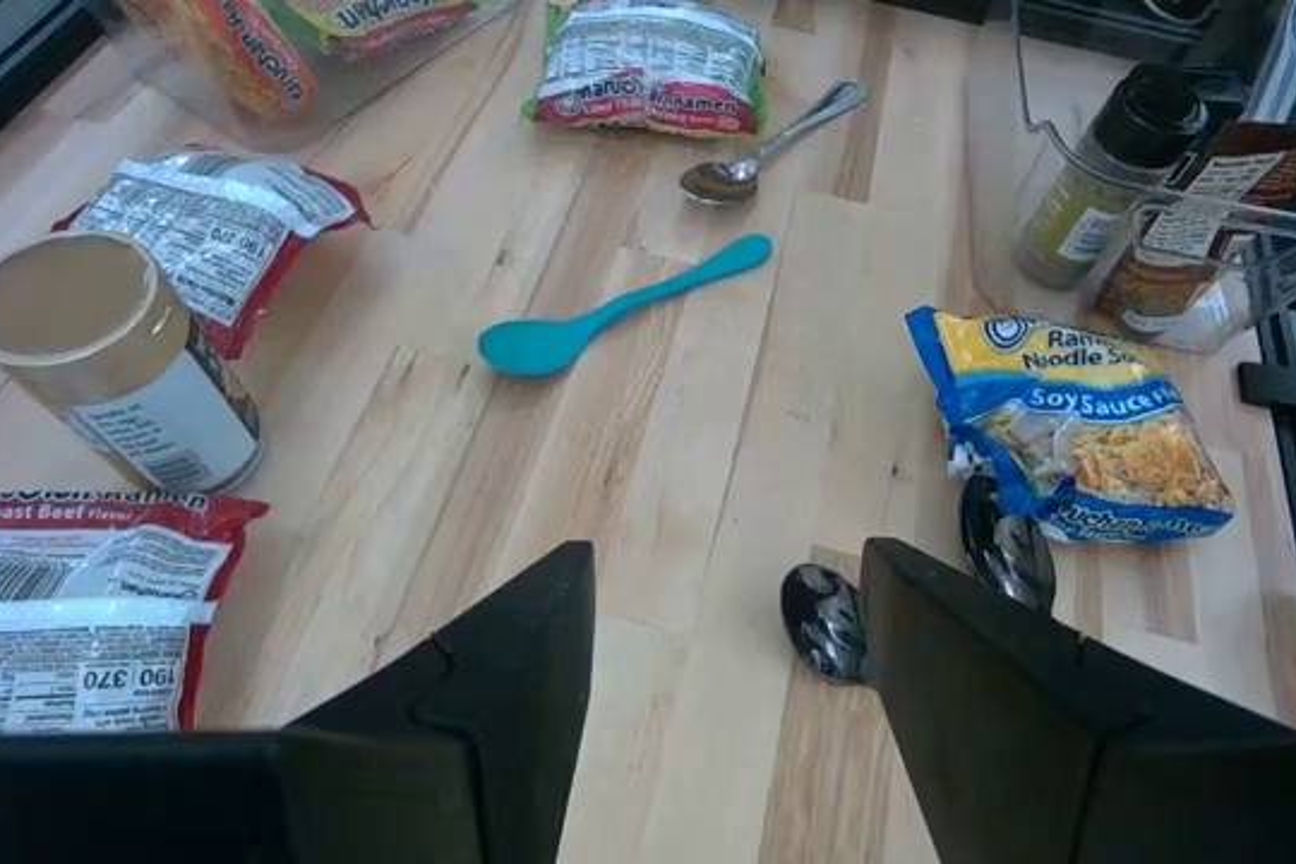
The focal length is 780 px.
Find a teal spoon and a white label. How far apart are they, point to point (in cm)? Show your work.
Teal spoon: pixel (529, 346), depth ≈ 38.3 cm
White label: pixel (171, 428), depth ≈ 28.9 cm
Gap across the image ≈ 12.5 cm
Depth gap = 38.3 - 28.9 = 9.4 cm
Total distance = sqrt(gap across the image^2 + depth gap^2) = sqrt(12.5^2 + 9.4^2) = 15.6 cm
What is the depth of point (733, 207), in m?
0.456
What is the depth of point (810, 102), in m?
0.511
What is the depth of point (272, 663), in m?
0.308
